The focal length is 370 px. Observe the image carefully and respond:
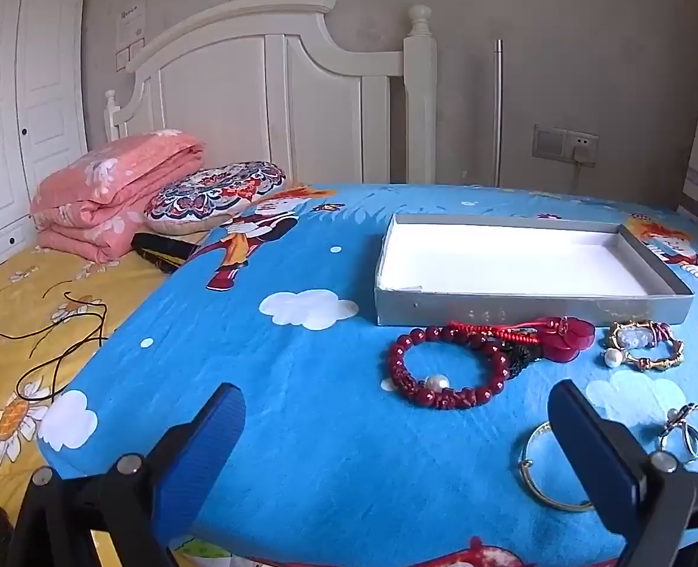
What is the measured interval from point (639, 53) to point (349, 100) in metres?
0.81

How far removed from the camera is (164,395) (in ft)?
0.77

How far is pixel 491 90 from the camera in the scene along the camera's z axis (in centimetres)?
80.6

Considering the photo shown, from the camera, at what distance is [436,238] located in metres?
0.40

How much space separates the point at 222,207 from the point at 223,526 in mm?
694

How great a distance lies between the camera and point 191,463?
7.6 cm

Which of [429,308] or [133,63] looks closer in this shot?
[429,308]

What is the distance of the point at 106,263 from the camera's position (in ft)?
2.96

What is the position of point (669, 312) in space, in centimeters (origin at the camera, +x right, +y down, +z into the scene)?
(27.9, 2.6, 23.1)

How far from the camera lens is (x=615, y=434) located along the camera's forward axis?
0.07 m

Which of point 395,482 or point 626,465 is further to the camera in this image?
point 395,482

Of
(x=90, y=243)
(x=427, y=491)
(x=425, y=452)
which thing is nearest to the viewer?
(x=427, y=491)

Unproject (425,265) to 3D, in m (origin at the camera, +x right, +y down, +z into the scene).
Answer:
(0.076, -0.018, 0.358)

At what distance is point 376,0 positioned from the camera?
0.80 m

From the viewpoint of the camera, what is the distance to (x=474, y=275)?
339 mm

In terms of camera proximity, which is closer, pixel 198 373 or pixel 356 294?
pixel 198 373

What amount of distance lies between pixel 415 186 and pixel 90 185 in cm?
93.2

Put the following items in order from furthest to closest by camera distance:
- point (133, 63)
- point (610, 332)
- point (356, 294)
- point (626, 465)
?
point (133, 63), point (356, 294), point (610, 332), point (626, 465)

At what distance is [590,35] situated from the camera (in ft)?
2.01

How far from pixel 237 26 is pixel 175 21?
45.3 cm

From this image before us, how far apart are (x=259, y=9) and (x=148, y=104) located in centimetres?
70.4

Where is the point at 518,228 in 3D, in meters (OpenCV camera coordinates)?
(0.197, -0.065, 0.394)

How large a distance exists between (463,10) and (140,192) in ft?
3.49
